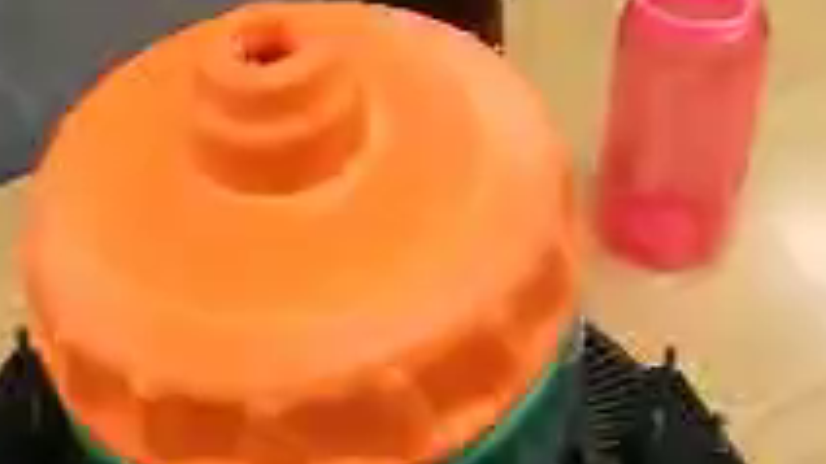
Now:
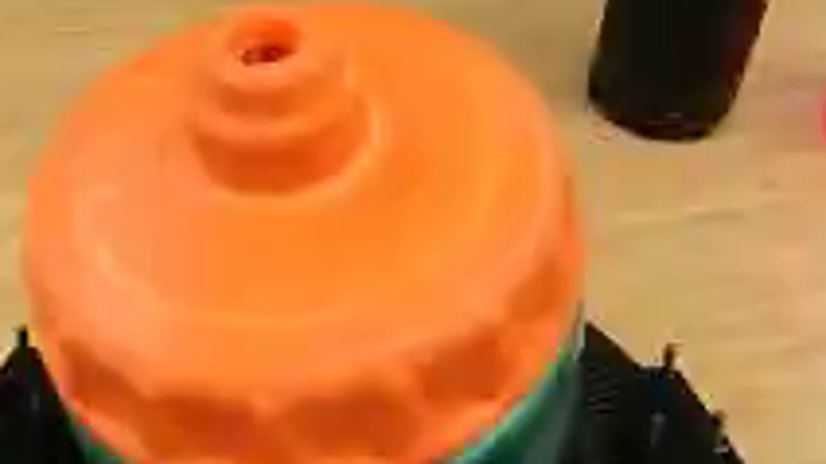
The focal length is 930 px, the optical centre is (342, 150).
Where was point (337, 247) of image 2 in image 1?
moved
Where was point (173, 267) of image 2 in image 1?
moved
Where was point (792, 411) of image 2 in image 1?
out of view
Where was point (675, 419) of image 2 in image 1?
on the gripper
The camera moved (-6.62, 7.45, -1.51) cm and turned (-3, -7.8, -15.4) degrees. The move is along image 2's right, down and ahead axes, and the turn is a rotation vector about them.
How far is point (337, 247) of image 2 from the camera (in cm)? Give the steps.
In image 1: it moved, so can't triangulate
Depth by eye ≈ 9.2 cm
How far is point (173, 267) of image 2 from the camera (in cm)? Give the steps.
In image 1: it moved, so can't triangulate
Depth by eye ≈ 9.4 cm
